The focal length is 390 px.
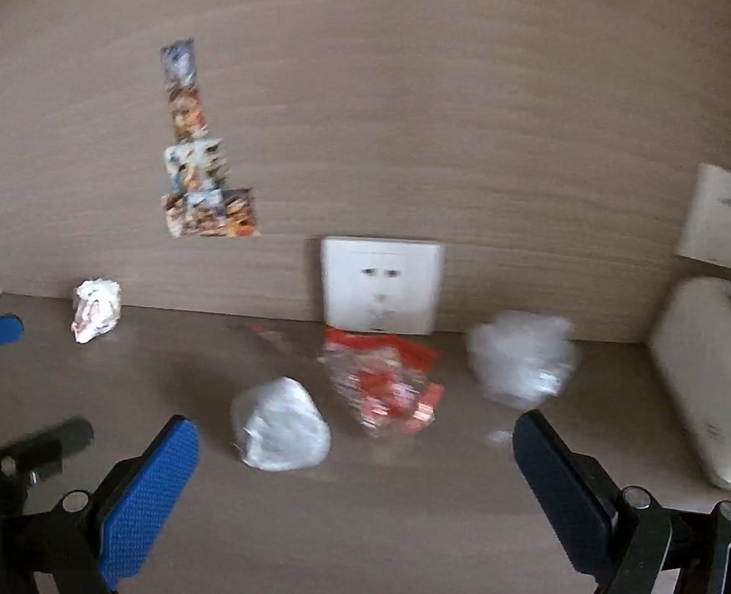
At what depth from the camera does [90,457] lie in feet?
0.675

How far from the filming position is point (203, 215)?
291 millimetres

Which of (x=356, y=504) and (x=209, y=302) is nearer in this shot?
(x=356, y=504)

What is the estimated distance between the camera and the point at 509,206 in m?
0.259

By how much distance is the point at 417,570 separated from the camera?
6.45 inches

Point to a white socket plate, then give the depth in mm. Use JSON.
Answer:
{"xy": [382, 284], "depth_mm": 297}

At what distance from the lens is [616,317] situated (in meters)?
0.295

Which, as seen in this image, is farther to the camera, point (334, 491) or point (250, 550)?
point (334, 491)

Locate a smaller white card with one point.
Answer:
(722, 224)

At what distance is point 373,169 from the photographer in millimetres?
258

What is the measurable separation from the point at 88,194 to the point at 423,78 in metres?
0.308

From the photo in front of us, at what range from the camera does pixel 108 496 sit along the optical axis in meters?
0.064

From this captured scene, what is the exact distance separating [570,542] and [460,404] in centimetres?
19.6

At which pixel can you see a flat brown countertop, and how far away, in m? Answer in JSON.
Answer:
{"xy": [356, 561], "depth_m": 0.169}

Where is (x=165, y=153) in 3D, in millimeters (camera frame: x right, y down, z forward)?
(-156, -115, 263)

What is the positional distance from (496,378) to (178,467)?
210 mm

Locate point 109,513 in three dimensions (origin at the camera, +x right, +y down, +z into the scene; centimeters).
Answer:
(-5.3, 4.5, 5.8)

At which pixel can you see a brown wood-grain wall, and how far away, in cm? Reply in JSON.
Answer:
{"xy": [420, 86], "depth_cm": 22.1}

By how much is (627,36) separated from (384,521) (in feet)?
1.131

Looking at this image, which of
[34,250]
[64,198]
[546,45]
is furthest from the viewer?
[34,250]

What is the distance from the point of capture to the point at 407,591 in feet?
0.505
